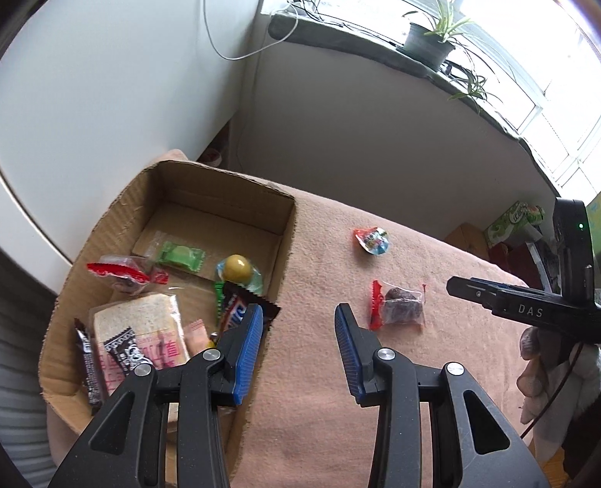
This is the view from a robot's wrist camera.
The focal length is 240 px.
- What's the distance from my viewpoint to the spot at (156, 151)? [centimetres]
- Depth: 30.1 centimetres.
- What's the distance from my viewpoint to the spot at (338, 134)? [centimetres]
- Depth: 65.4 centimetres.
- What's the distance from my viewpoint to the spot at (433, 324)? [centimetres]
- Depth: 25.9 centimetres.
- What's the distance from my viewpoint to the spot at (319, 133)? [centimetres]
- Depth: 66.6 centimetres.
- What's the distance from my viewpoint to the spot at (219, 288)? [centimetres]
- Depth: 19.8 centimetres.
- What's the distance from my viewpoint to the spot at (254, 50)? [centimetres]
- Depth: 45.9 centimetres.
